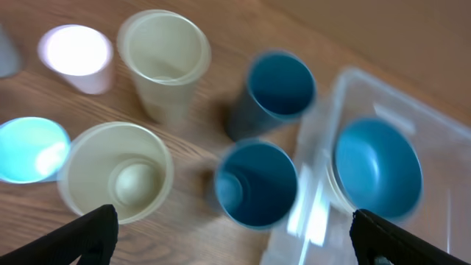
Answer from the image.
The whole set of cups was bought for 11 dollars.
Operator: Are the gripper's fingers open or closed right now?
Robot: Open, fingers apart
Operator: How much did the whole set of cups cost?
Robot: The whole set cost 11 dollars.
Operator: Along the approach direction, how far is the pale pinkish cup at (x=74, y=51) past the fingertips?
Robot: About 27.4 centimeters along the axis.
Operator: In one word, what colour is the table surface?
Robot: Brown
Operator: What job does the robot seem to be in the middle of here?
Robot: Sorting cups into a bin
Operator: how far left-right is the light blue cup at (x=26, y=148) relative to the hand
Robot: My estimate is 27.6 centimeters to the left.
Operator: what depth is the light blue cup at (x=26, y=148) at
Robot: Roughly 31.0 centimeters.
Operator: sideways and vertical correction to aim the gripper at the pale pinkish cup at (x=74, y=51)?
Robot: You'd go 22.6 centimeters to the left and 2.9 centimeters up.
